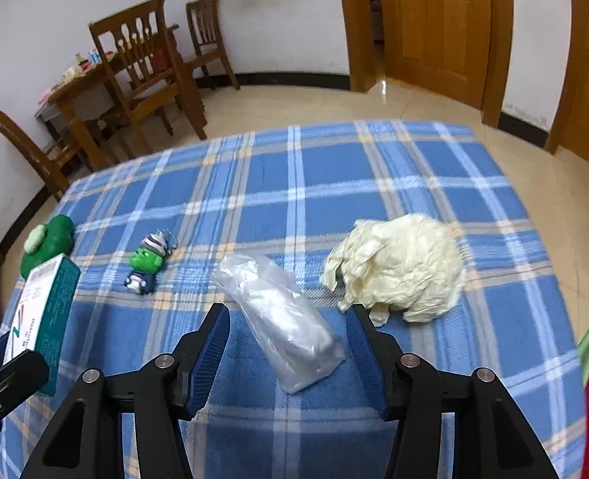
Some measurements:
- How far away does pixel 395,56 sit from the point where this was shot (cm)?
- roughly 148.0 cm
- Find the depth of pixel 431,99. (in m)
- roughly 1.399 m
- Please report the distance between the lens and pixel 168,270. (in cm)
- roughly 16.9 cm
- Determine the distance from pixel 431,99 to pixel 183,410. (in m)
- roughly 1.899 m
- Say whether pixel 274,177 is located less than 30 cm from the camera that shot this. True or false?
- true
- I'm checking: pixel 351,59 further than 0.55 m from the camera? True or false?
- true
